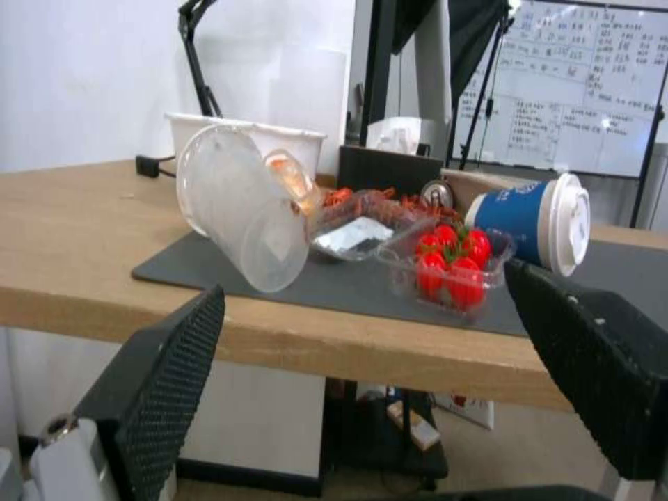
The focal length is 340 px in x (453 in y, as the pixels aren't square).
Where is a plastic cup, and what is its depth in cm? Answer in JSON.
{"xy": [233, 202], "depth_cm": 24.7}
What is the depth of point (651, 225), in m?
2.567
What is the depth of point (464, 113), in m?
2.439
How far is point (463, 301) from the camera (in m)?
0.250
